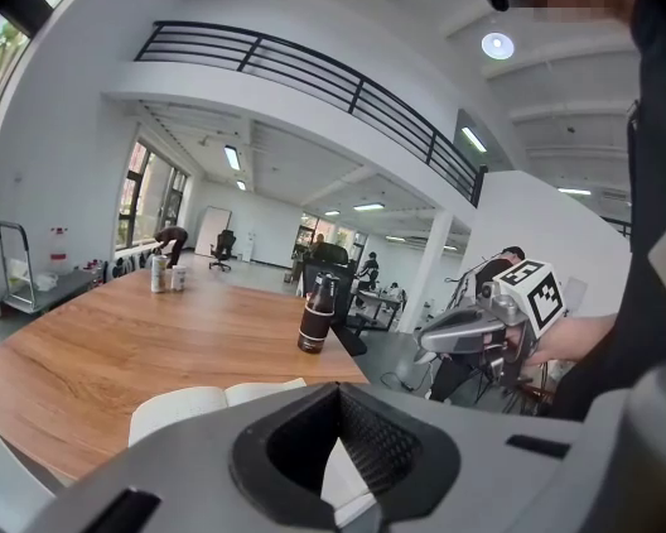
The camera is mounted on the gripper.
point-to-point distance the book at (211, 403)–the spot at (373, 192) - 431cm
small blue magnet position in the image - No small blue magnet in this image
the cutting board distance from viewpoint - Not in view
